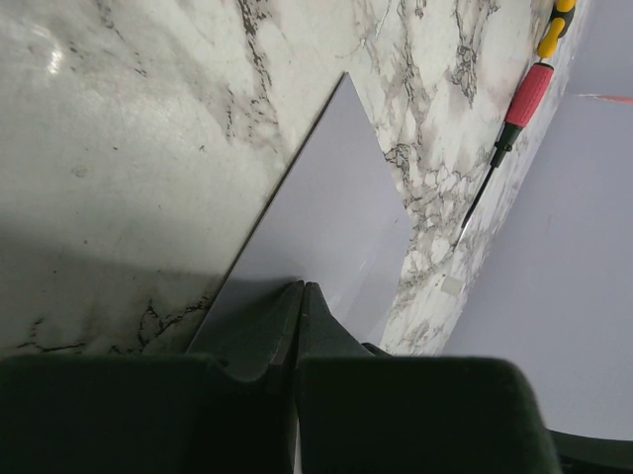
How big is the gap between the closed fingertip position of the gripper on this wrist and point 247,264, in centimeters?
3.5

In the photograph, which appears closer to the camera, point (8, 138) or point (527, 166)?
point (8, 138)

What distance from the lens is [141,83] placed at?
72 millimetres

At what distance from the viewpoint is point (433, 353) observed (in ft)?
2.07

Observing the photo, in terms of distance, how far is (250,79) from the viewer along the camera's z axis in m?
0.09

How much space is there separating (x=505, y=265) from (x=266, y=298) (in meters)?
0.73

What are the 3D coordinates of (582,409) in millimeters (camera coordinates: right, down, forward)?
(460, 295, 673)

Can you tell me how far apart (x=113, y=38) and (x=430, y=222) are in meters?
0.25

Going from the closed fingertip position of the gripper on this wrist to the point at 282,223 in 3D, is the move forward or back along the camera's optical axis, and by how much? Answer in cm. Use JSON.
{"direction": "back", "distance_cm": 2.2}

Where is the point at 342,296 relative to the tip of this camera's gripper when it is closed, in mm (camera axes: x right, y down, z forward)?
(18, 9, 49)

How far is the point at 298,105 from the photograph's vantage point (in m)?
0.11

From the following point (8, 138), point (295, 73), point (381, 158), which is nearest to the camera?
point (8, 138)

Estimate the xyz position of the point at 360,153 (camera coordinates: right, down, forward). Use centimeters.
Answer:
(1.6, -3.5, 15.4)

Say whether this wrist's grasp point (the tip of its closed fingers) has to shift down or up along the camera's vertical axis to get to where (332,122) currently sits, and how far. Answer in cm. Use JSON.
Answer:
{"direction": "up", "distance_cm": 5.8}

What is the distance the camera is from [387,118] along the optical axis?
0.529 ft

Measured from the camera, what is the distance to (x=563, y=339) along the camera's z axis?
0.70 metres

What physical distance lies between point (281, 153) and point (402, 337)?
0.29m

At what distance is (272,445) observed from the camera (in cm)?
6.3

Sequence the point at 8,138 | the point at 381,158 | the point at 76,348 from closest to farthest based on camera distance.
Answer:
the point at 8,138 → the point at 76,348 → the point at 381,158

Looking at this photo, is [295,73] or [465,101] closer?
[295,73]

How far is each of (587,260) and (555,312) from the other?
11.3 cm

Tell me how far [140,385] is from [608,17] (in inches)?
30.74

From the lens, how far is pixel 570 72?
0.69 metres

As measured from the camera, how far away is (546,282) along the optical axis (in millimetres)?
729

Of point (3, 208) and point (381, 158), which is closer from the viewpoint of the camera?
point (3, 208)

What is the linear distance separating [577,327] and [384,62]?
745 millimetres

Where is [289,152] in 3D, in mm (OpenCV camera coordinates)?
(-9, -27, 116)
